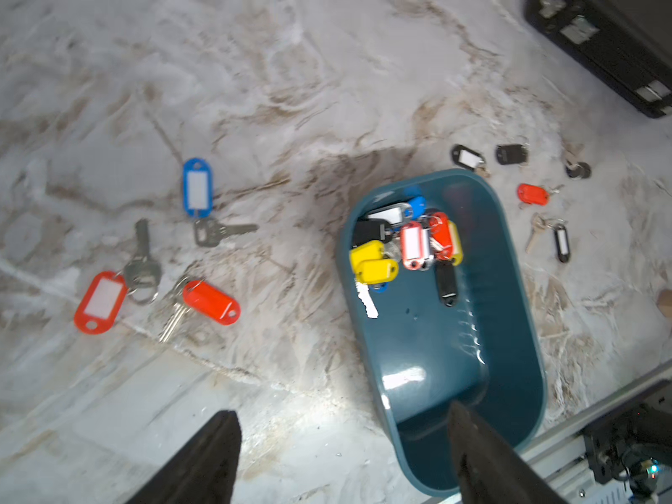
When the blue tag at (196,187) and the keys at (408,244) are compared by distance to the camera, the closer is the blue tag.
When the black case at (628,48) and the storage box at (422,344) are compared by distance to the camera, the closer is the storage box.
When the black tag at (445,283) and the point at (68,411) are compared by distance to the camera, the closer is the point at (68,411).
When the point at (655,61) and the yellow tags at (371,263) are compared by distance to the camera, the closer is the yellow tags at (371,263).
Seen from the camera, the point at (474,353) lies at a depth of 30.9 cm.
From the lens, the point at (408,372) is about 28.5 cm away.
